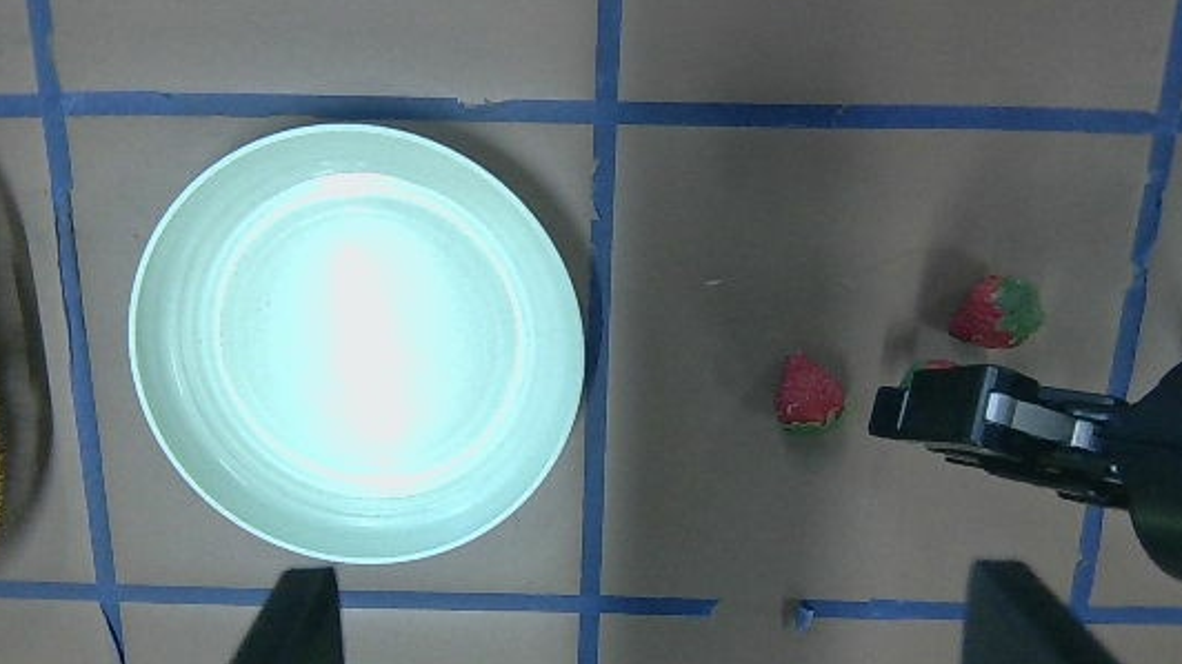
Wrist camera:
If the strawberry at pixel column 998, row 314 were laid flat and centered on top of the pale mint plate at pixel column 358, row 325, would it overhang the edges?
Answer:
No
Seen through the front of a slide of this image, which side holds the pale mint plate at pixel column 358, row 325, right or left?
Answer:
Left
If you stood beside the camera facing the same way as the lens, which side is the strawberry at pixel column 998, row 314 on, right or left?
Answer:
Right
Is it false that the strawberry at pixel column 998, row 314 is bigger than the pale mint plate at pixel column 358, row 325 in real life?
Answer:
Yes
